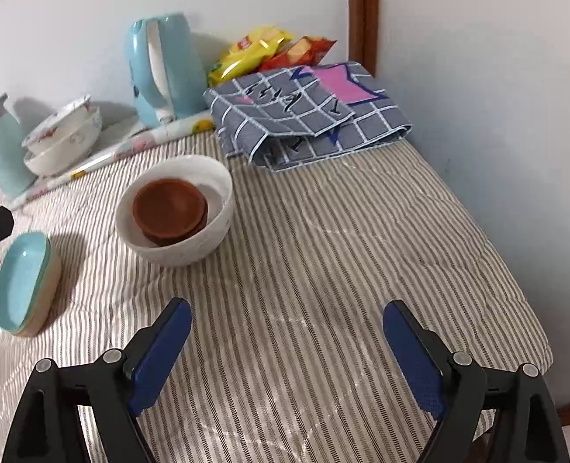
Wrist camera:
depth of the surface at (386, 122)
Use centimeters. About 33.9 centimeters
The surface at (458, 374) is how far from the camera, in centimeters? About 6.1 centimeters
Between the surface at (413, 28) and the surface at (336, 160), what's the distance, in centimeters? About 34.0 centimeters
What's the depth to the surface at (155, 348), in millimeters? About 76 millimeters
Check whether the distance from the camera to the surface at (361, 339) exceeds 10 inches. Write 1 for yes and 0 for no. 0
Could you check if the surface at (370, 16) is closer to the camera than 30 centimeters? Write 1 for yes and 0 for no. 0
